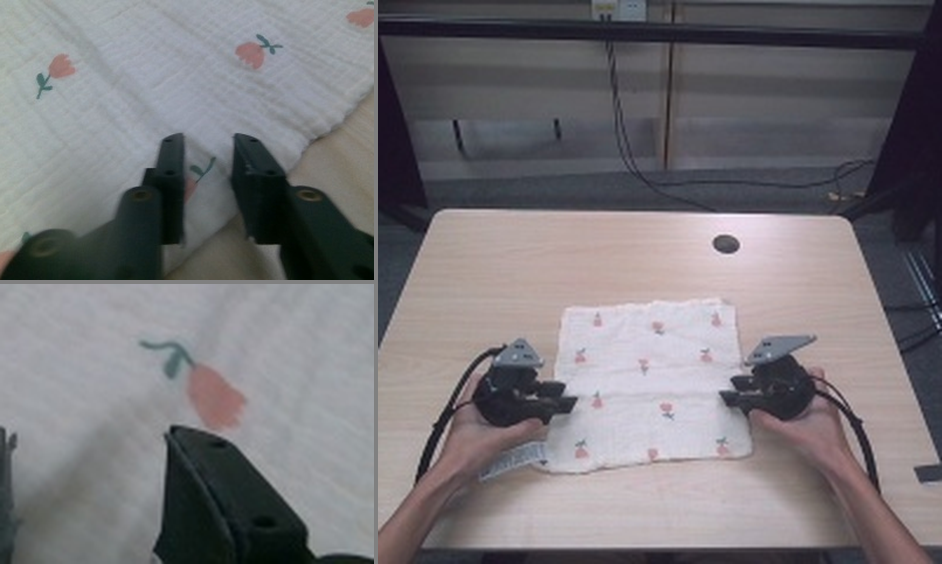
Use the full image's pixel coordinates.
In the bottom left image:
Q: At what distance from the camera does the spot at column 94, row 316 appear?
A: Maybe 0.146 metres.
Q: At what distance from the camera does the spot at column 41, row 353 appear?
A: Maybe 0.135 metres.
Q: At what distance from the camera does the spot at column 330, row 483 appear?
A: Maybe 0.146 metres.
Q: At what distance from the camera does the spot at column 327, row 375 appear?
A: Maybe 0.162 metres.
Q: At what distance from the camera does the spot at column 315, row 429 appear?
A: Maybe 0.152 metres.
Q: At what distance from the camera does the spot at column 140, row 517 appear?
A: Maybe 0.125 metres.
